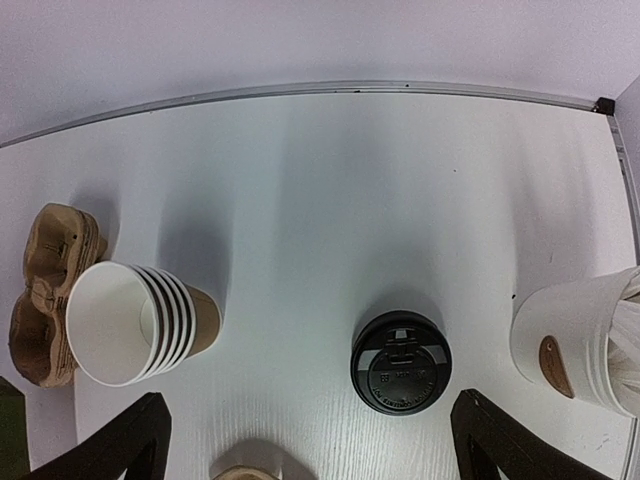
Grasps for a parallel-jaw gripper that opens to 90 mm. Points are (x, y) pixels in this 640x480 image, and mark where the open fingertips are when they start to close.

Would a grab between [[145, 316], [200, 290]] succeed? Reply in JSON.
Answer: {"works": true}

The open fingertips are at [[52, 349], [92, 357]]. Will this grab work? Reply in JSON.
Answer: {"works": false, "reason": "finger_hits_object"}

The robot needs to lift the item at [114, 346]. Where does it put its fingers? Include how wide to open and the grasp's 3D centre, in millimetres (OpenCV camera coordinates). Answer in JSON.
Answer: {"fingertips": [[145, 258], [175, 375]], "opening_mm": 90, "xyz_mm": [-112, 54, 229]}

